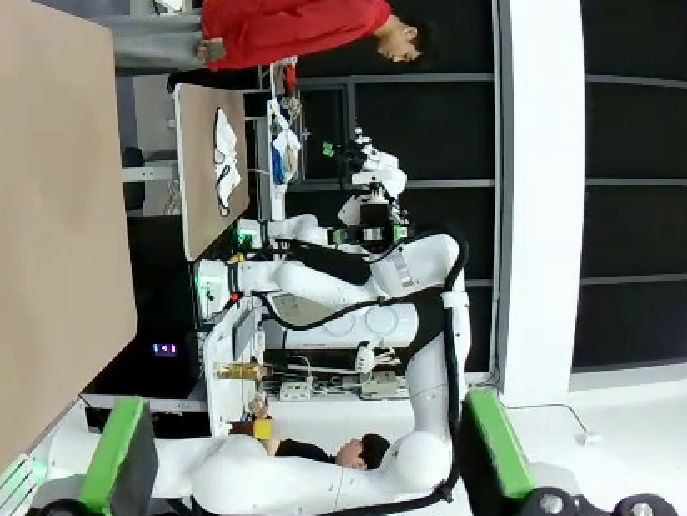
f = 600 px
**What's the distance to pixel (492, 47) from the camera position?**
4.22 m

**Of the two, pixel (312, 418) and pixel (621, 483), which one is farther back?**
pixel (312, 418)

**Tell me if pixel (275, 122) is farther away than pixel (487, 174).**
no

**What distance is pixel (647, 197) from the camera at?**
4.36 m

